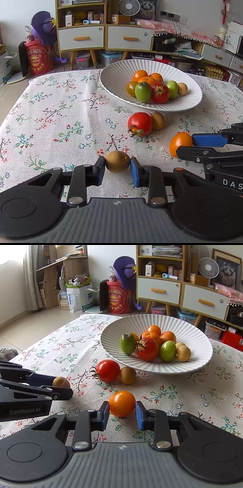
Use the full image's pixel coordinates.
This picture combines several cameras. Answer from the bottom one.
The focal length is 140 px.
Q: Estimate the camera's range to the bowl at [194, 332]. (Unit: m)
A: Estimated at 0.264 m.
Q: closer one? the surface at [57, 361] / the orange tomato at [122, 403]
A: The nearer one is the orange tomato at [122, 403].
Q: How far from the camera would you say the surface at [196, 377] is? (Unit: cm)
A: Its depth is about 21.8 cm.
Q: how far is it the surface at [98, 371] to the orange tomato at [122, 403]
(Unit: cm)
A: Straight line: 8.5 cm.
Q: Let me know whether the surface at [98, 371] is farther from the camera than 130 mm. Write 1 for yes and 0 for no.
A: 1
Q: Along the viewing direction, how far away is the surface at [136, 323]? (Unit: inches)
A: The surface at [136, 323] sits about 12.4 in away.
